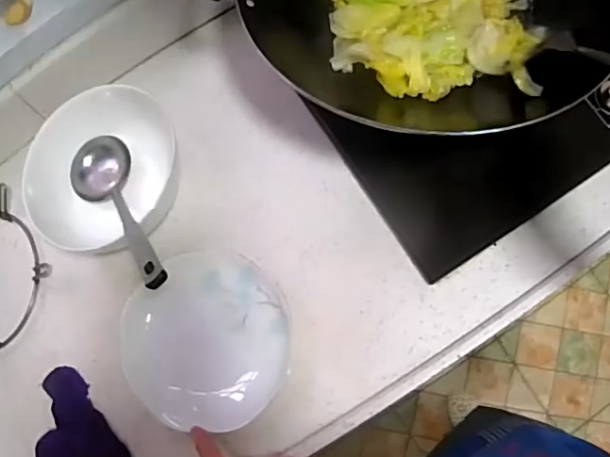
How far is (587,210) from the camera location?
2.041 feet

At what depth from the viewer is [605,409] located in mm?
1203

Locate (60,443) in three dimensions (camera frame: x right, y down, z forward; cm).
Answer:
(-30.6, 25.7, 63.1)

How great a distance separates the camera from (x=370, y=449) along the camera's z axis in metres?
1.333

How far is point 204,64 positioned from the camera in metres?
0.760

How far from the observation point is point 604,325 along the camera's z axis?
126.5 centimetres

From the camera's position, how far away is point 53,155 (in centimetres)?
69.0

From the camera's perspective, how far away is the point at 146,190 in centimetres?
70.3

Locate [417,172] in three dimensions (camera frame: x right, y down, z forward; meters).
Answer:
(0.175, -0.088, 0.896)

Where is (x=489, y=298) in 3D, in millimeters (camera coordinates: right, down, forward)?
(203, 77, 617)

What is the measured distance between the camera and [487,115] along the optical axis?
61.7 cm

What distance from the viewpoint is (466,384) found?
1.282 meters

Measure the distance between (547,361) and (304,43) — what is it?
1036 mm
